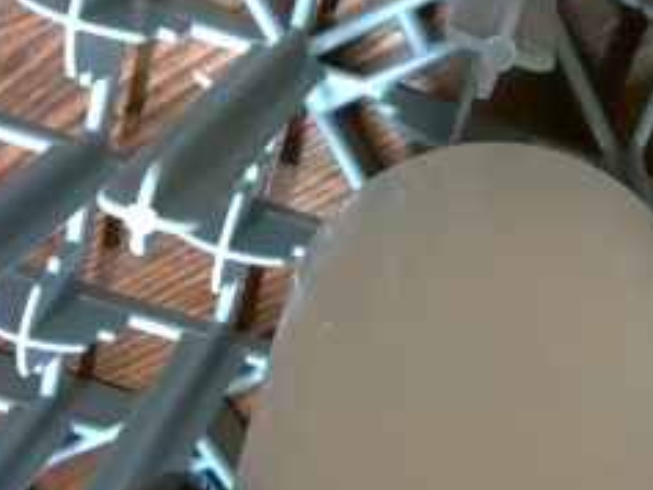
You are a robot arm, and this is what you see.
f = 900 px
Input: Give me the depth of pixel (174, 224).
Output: 5.1 in or so.
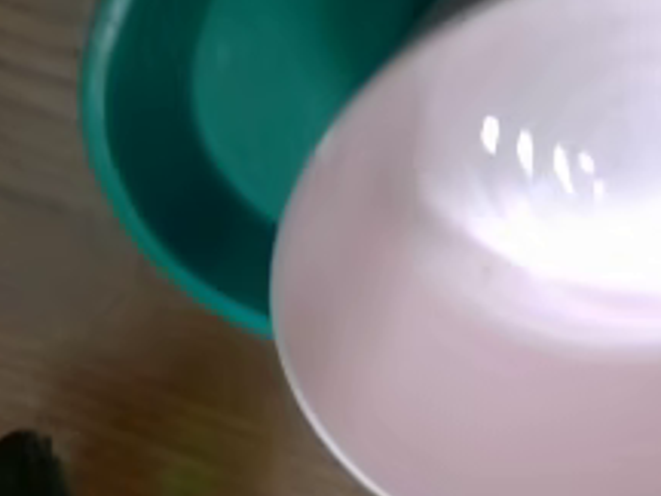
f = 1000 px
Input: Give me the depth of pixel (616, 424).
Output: 7.3 in or so.
